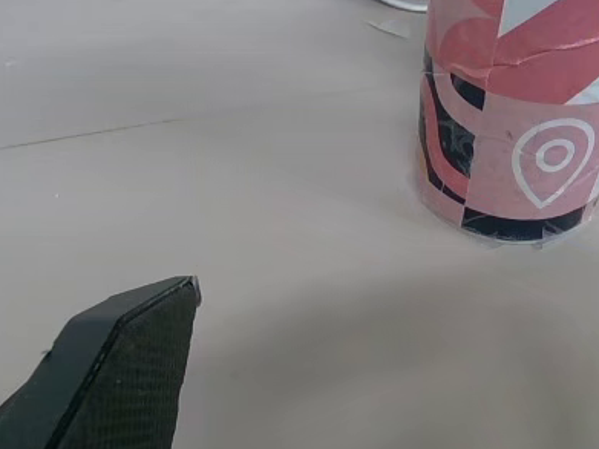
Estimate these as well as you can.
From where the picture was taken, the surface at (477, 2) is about 5 inches away.
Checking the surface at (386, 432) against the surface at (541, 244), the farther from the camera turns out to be the surface at (541, 244).
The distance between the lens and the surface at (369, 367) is 5 inches.
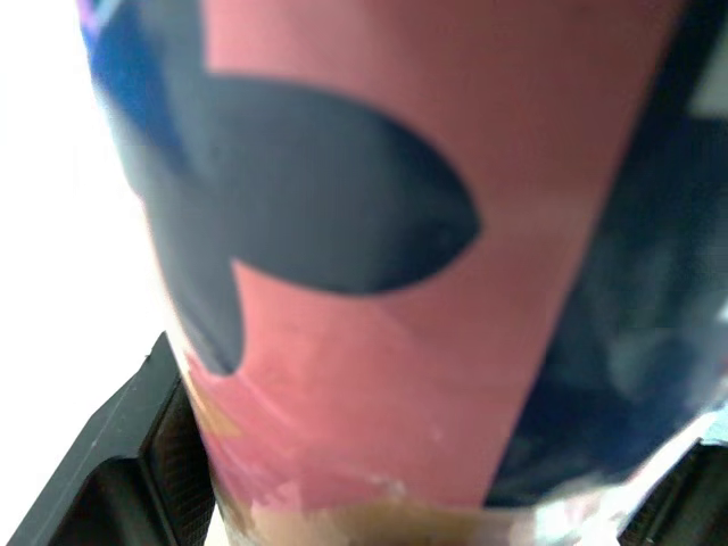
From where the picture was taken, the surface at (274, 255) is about 2 inches away.
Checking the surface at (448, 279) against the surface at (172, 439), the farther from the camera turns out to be the surface at (172, 439).
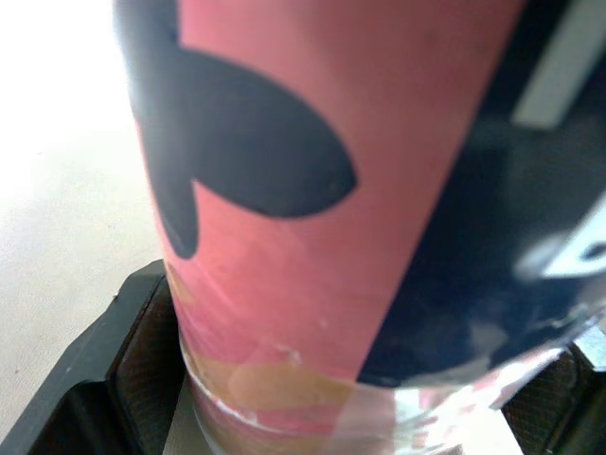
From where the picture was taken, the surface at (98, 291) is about 4 inches away.
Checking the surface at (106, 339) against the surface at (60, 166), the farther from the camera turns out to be the surface at (60, 166).
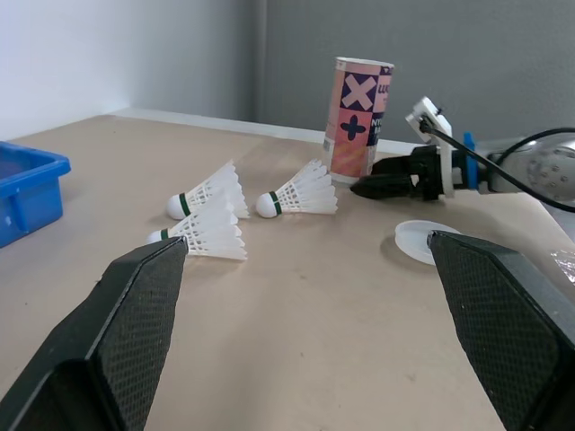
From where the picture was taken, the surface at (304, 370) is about 8 inches away.
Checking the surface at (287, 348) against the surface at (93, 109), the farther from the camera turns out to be the surface at (93, 109).
